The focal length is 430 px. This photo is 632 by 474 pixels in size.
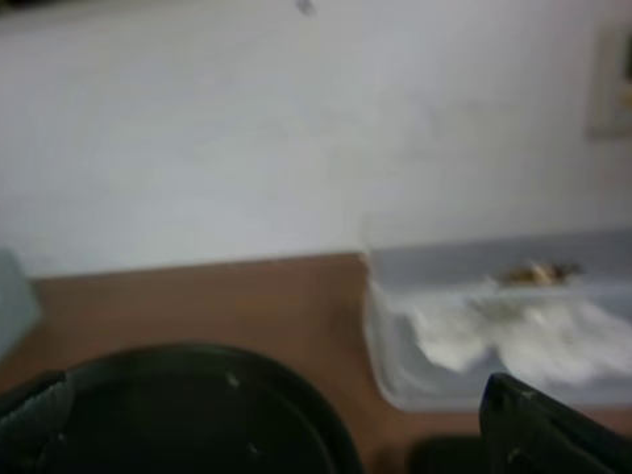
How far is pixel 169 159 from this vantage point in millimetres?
598

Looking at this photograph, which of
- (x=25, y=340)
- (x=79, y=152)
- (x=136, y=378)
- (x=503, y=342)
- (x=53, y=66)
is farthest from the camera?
(x=79, y=152)

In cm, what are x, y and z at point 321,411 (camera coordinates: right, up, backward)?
(0.4, -13.8, -34.0)

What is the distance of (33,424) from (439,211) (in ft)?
1.963

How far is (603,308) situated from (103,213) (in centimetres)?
64.5

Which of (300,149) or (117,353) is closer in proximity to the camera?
(117,353)

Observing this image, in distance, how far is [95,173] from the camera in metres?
0.605

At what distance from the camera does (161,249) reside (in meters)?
0.653

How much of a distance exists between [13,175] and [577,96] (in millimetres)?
790

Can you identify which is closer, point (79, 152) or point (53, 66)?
point (53, 66)

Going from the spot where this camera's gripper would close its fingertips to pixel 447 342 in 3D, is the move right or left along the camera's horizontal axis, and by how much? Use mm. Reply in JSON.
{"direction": "right", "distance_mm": 122}

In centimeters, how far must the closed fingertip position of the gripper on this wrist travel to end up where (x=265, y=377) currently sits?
31.2

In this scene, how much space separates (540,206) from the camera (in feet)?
2.037

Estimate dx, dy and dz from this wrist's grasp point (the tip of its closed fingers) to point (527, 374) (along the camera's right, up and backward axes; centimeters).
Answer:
(17.4, -7.4, -25.7)

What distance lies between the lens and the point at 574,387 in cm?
35.0

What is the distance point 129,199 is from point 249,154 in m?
0.199

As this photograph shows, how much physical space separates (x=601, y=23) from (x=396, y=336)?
0.444m

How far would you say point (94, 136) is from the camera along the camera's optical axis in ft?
1.916

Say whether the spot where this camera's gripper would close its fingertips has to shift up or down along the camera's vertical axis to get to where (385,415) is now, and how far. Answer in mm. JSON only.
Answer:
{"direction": "down", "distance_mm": 109}

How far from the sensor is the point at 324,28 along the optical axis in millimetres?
532

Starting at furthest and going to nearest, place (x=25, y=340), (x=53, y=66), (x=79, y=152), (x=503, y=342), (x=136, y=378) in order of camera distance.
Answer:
(x=79, y=152)
(x=53, y=66)
(x=25, y=340)
(x=136, y=378)
(x=503, y=342)

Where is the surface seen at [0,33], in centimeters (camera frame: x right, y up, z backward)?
(-42.5, 27.5, -53.1)

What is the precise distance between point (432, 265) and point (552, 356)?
0.546 ft

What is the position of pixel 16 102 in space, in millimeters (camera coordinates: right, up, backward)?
(-426, 193, -565)

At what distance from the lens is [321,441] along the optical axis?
1.068 ft

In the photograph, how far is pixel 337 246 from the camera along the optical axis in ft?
2.128
